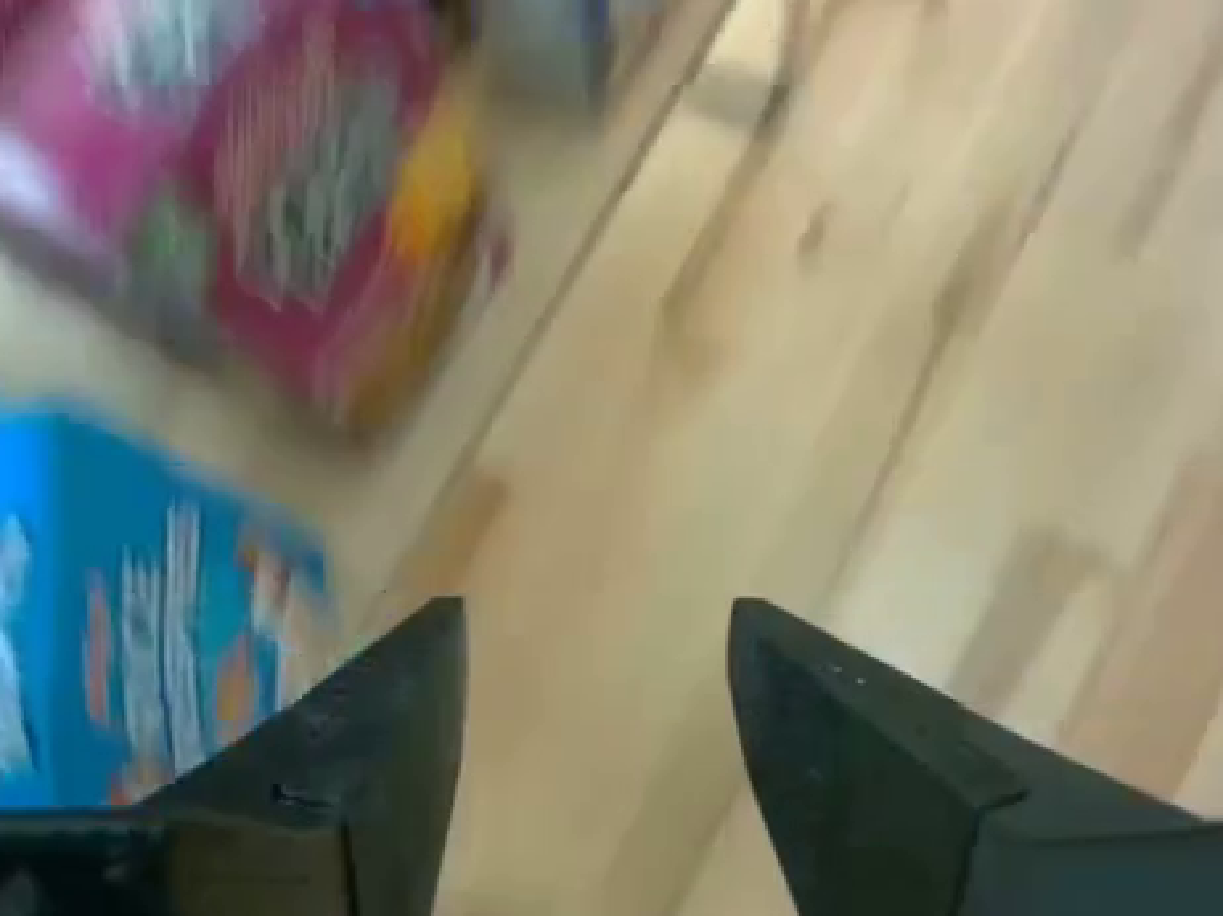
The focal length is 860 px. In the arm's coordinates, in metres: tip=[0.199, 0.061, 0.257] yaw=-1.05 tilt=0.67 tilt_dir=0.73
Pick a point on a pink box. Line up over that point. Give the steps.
Pink box: pixel (276, 183)
Going straight down, the gripper lands at: (650, 719)
Gap right in the image ≈ -0.058 m
Gap up in the image ≈ 0.085 m
Image right, in the arm's axes = (cos(yaw), sin(yaw)) = (cos(-1.05), sin(-1.05)) = (0.498, -0.867)
Image up, in the arm's axes = (-sin(yaw), cos(yaw)) = (0.867, 0.498)
Move = gap right × image right + gap up × image up = -0.058 × (0.498, -0.867) + 0.085 × (0.867, 0.498) = (0.045, 0.093) m
Goal = tip + move = (0.199, 0.061) + (0.045, 0.093) = (0.244, 0.154) m
Distance to move = √(0.045² + 0.093²) = 0.103 m
Lined up to begin with (within 0.02 m)? 0.103 ≥ 0.02, so no
